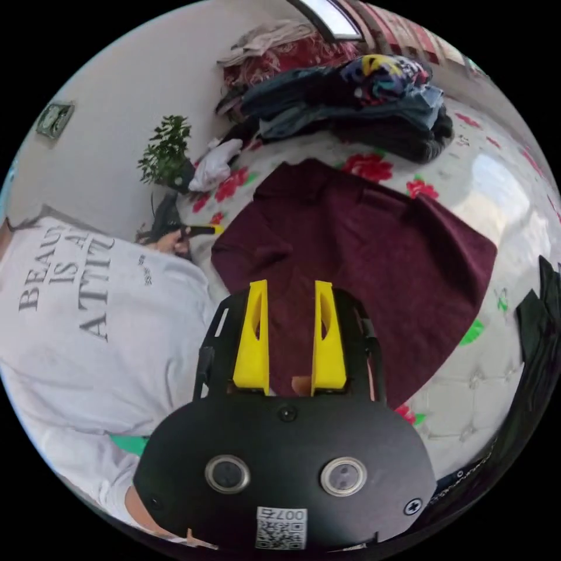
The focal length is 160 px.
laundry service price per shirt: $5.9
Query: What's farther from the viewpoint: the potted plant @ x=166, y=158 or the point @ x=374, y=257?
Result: The potted plant
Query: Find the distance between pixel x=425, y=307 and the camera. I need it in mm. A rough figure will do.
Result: Approx. 228 mm
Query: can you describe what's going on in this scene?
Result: a dark maroon garment is spread out on a white, flower-patterned cover, with a pile of clothes behind it. a person in a white t-shirt with printed lettering is at the left, and a black gripper with yellow fingers is in the foreground. there's also a leafy green plant near the wall.
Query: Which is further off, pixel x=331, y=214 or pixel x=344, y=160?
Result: Pixel x=344, y=160
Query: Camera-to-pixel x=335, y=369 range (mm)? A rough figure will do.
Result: Approx. 62 mm
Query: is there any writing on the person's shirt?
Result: yes, there is
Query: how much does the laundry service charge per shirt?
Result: $5.9
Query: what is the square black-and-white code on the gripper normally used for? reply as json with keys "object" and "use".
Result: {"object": "qr-style code", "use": "being scanned to identify something or look up information"}
